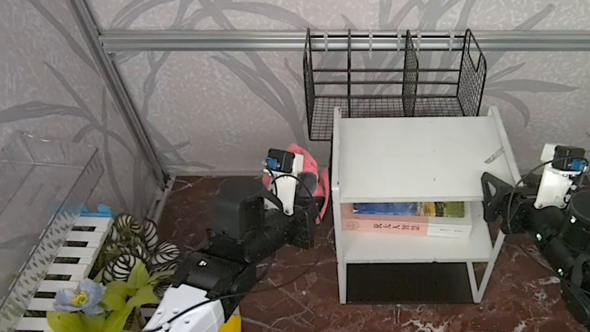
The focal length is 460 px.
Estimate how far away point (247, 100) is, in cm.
110.6
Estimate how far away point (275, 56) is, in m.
1.013
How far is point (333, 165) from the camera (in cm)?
73.8
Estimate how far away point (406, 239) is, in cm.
87.4
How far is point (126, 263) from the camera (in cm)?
72.3
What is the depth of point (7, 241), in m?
0.746
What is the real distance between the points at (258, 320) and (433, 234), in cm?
40.7
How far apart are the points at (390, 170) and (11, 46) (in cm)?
65.3
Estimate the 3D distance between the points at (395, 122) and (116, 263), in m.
0.517
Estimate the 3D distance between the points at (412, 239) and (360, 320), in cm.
22.0
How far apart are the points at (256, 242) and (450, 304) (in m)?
0.520
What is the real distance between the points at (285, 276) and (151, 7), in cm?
61.7
